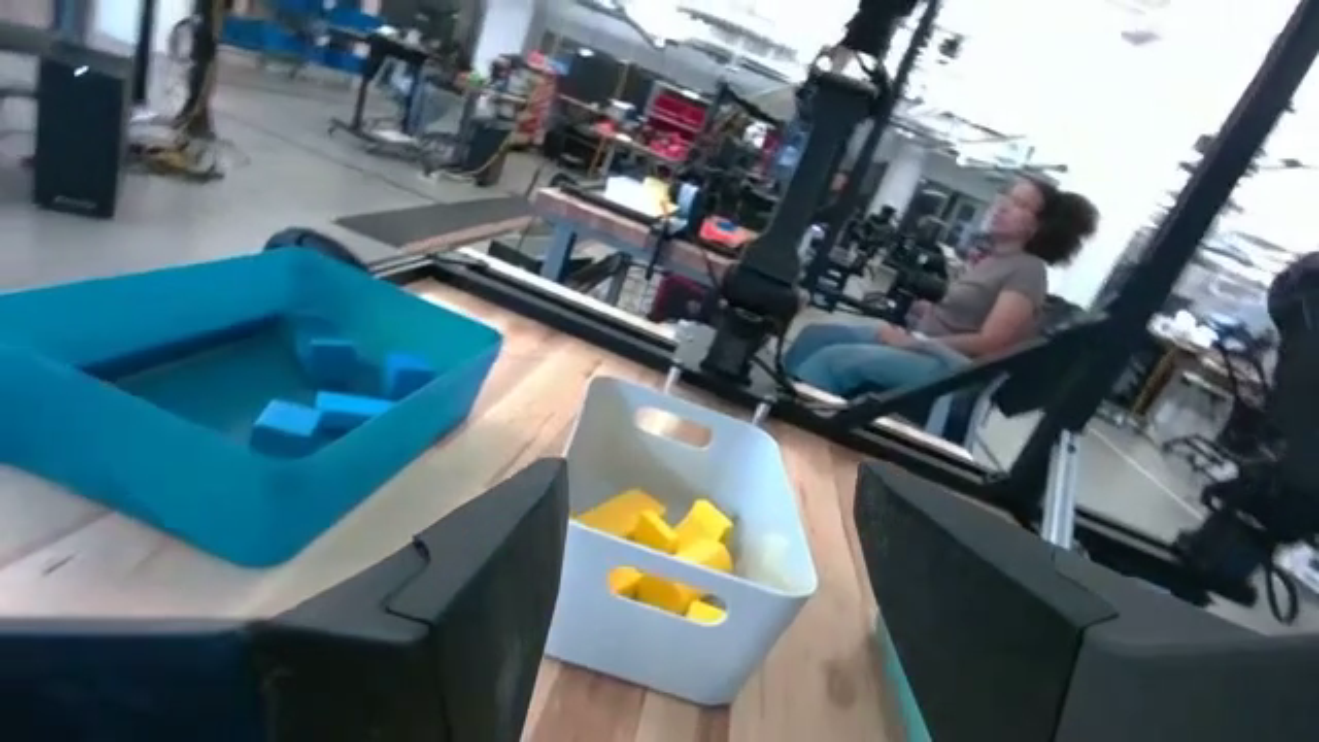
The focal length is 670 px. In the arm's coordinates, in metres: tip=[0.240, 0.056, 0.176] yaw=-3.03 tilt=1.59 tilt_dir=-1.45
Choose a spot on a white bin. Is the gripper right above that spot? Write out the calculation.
White bin: pixel (621, 637)
Where the gripper would land: below the picture
Gap right in the picture ≈ 0.026 m
Gap up in the picture ≈ 0.162 m
Picture right, in the arm's axes = (cos(yaw), sin(yaw)) = (cos(-3.03), sin(-3.03)) = (-0.994, -0.111)
Picture up, in the arm's axes = (-sin(yaw), cos(yaw)) = (0.111, -0.994)
Move = gap right × picture right + gap up × picture up = 0.026 × (-0.994, -0.111) + 0.162 × (0.111, -0.994) = (-0.008, -0.164) m
New position = tip + move = (0.240, 0.056) + (-0.008, -0.164) = (0.232, -0.108) m
Length of the move = √((-0.008)² + (-0.164)²) = 0.164 m
Lined up (within 0.02 m)? 0.164 ≥ 0.02, so no
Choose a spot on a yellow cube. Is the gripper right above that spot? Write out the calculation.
Yellow cube: pixel (615, 514)
Where the gripper would land: below the picture
Gap right in the picture ≈ 0.015 m
Gap up in the picture ≈ 0.278 m
Picture right, in the arm's axes = (cos(yaw), sin(yaw)) = (cos(-3.03), sin(-3.03)) = (-0.994, -0.111)
Picture up, in the arm's axes = (-sin(yaw), cos(yaw)) = (0.111, -0.994)
Move = gap right × picture right + gap up × picture up = 0.015 × (-0.994, -0.111) + 0.278 × (0.111, -0.994) = (0.016, -0.278) m
New position = tip + move = (0.240, 0.056) + (0.016, -0.278) = (0.256, -0.222) m
Length of the move = √(0.016² + (-0.278)²) = 0.278 m
Lined up (within 0.02 m)? 0.278 ≥ 0.02, so no
